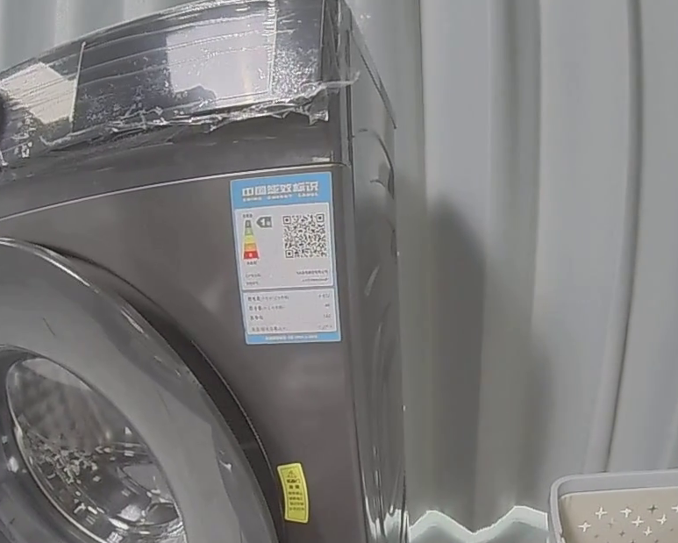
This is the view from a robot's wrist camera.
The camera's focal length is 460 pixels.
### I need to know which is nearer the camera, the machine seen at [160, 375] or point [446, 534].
machine seen at [160, 375]

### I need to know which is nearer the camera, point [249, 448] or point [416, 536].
point [249, 448]

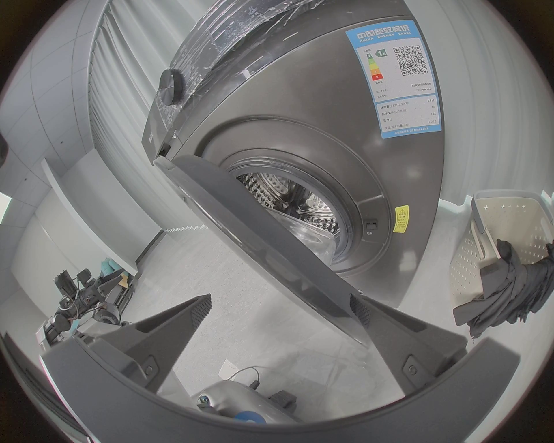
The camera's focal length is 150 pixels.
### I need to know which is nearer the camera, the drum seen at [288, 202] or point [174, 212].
drum seen at [288, 202]

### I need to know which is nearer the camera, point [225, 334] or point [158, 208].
point [225, 334]

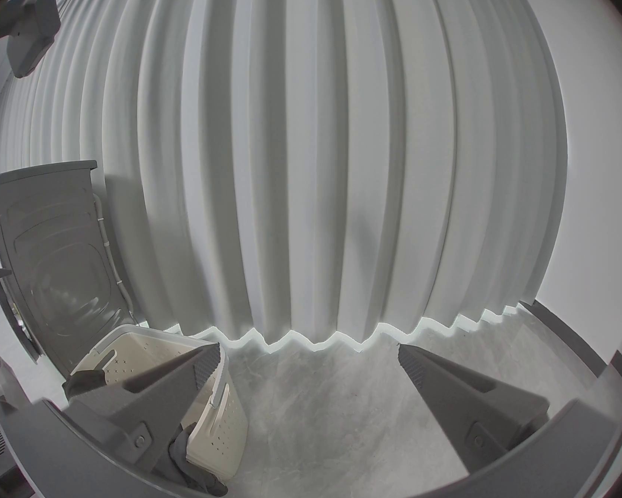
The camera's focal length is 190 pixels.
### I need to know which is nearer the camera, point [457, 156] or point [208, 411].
point [208, 411]

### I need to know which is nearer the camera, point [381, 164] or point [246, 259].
point [381, 164]

